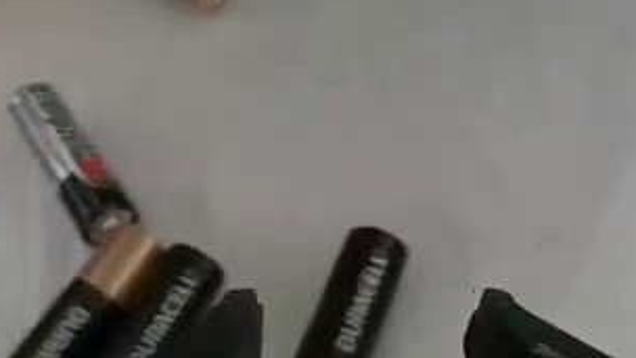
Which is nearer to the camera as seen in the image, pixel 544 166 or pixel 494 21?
pixel 544 166

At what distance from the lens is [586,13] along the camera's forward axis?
193 mm

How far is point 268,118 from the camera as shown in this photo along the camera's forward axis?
0.18 metres

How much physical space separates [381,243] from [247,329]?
0.170 feet

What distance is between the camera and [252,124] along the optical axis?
175 millimetres

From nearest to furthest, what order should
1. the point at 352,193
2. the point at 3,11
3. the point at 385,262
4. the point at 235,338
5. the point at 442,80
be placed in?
the point at 235,338, the point at 385,262, the point at 352,193, the point at 442,80, the point at 3,11

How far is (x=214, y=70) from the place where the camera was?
0.615ft

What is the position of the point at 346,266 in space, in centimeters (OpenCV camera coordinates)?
(0.5, 1.7, 13.3)

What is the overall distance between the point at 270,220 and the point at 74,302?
1.88 inches

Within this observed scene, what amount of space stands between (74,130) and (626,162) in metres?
0.13

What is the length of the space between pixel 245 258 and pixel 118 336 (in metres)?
0.04

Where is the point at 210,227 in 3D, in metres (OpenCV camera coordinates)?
(-0.025, 0.011, 0.156)

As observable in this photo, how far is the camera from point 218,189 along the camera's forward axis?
6.41 inches

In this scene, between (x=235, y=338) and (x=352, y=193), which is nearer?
(x=235, y=338)

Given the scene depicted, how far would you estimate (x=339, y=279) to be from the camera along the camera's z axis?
13.2 cm

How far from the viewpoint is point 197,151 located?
170 mm

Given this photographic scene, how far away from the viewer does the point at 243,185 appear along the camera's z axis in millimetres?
163

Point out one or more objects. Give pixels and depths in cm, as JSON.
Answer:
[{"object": "black-and-copper battery", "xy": [335, 346], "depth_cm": 12.3}]
